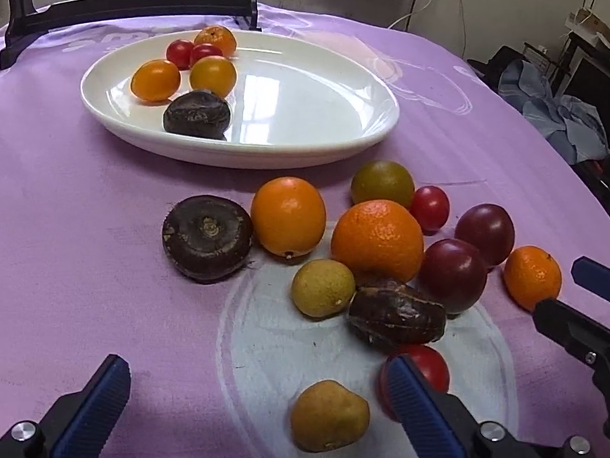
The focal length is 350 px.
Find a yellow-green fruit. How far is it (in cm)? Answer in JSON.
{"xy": [324, 283], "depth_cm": 14.5}
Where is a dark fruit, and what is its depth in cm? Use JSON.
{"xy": [207, 234], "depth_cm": 15.8}
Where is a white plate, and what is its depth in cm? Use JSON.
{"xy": [305, 105], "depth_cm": 27.3}
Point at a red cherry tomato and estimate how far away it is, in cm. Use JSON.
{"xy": [431, 208], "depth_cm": 19.3}
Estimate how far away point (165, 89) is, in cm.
23.3
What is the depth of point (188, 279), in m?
0.16
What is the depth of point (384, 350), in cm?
15.0
